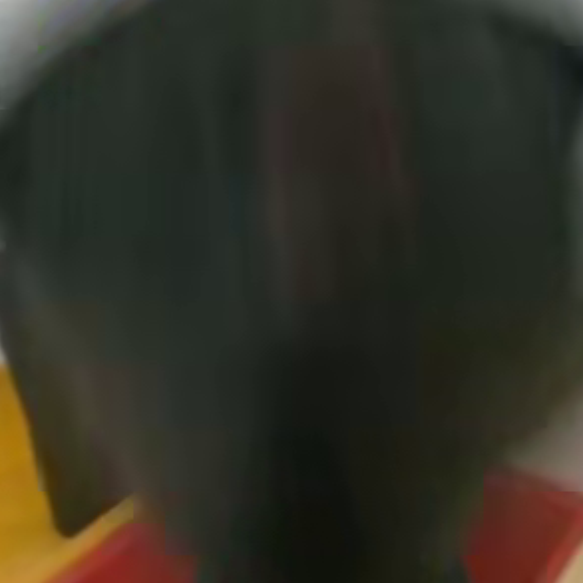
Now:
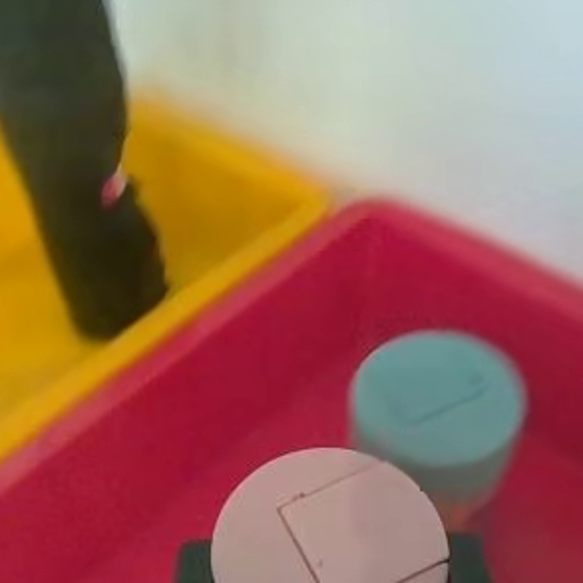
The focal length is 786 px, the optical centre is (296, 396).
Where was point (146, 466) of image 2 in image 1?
out of view
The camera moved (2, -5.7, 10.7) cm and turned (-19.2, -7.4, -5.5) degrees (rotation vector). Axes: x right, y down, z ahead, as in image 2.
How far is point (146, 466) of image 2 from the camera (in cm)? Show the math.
In image 1: out of view, so can't triangulate
Depth ≈ 26.0 cm
